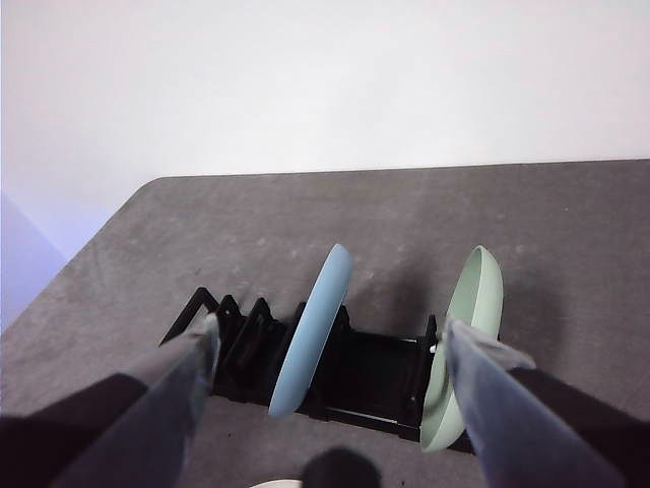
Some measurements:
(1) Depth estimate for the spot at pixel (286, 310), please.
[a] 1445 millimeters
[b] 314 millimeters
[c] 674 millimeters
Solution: c
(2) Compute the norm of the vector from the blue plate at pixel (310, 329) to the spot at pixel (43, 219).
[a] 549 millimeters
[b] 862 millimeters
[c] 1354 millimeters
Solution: c
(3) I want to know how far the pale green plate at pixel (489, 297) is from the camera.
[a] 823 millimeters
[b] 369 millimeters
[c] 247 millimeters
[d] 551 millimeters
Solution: b
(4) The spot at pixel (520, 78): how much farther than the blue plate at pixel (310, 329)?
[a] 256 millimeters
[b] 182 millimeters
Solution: a
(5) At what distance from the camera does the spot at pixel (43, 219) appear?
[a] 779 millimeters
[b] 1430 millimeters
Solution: b
